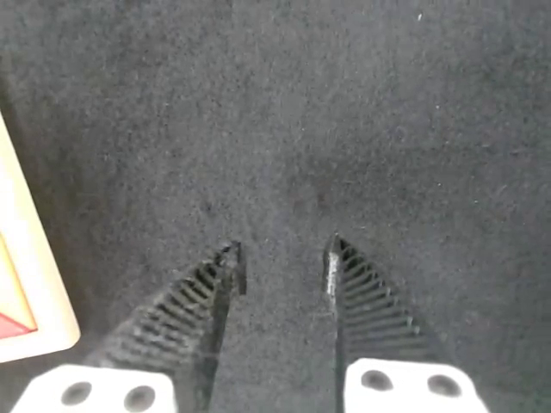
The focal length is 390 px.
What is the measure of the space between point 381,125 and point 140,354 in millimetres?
107

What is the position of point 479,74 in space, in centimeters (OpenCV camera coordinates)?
(7.3, -4.4, 13.7)

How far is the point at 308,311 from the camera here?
0.156 metres

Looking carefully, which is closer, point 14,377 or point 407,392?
point 407,392

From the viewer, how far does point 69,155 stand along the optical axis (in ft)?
0.479

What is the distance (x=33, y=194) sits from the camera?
0.149 m

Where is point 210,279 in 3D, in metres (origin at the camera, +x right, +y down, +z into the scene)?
(-0.017, 0.022, 0.109)

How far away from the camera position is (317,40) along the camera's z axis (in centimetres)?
13.6

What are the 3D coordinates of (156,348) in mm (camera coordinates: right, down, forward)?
(-25, 32, 85)

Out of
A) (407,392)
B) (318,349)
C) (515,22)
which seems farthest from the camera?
(318,349)

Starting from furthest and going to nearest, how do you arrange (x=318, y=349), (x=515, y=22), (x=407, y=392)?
(x=318, y=349)
(x=515, y=22)
(x=407, y=392)

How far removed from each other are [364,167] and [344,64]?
3.7cm

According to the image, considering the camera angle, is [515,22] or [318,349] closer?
[515,22]

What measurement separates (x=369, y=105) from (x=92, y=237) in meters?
0.116

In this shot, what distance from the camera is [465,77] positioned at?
138mm

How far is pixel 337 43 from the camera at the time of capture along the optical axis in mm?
136

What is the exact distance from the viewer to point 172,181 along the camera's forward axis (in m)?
0.147

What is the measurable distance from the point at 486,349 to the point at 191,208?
131mm

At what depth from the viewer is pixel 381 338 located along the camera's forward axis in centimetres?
8.6

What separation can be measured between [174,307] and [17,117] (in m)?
0.101

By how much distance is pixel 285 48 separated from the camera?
0.449 feet
